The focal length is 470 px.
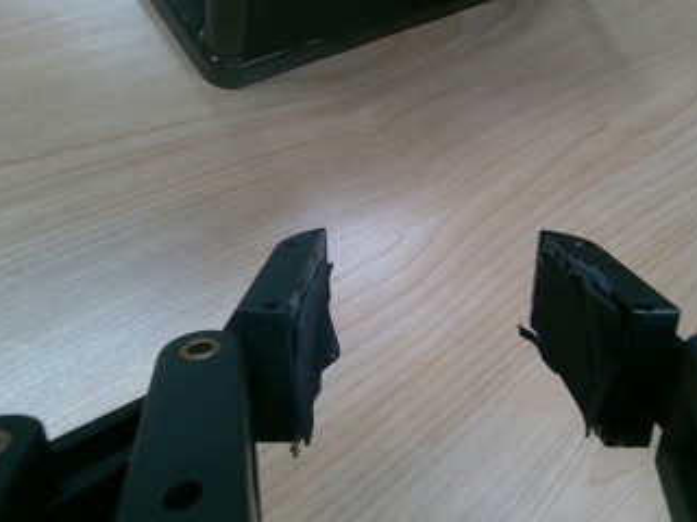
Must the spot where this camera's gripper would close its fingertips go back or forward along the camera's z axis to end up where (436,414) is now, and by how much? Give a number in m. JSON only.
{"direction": "forward", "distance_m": 0.070}

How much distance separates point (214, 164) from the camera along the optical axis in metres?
0.191

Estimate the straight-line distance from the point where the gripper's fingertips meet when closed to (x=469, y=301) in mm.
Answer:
98

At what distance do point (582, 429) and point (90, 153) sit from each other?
0.225 m

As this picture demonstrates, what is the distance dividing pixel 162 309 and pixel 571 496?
0.174 m

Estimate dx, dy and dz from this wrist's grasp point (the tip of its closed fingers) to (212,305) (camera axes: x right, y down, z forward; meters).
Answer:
(-0.067, 0.014, 0.062)

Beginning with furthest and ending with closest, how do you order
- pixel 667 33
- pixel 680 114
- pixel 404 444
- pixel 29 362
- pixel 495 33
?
pixel 667 33 → pixel 680 114 → pixel 495 33 → pixel 404 444 → pixel 29 362

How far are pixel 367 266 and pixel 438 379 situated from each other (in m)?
0.054

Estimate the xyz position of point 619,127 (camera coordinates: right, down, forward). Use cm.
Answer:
(16.1, -8.0, 26.8)

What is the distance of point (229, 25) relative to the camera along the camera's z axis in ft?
0.591

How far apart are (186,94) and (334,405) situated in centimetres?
13.8

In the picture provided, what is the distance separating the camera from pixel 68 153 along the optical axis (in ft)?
0.583

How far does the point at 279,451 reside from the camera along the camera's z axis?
6.38 inches

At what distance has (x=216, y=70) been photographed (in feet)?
0.644

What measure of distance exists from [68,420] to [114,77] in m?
0.129

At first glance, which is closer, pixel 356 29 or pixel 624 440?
pixel 624 440

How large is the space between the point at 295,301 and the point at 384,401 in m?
0.110

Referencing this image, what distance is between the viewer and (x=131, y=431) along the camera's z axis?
7.0cm

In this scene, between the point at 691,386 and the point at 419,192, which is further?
the point at 419,192

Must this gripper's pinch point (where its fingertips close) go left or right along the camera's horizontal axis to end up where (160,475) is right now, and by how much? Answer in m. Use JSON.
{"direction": "left", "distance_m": 0.039}

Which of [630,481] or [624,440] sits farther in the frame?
[630,481]

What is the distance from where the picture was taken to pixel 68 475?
64mm

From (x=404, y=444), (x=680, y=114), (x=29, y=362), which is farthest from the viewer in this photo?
(x=680, y=114)

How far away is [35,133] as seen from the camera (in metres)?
0.177

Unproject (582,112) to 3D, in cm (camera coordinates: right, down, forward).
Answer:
(13.6, -8.6, 26.3)

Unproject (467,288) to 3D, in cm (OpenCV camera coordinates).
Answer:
(5.2, 1.2, 20.3)

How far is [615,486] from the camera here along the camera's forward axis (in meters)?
0.190
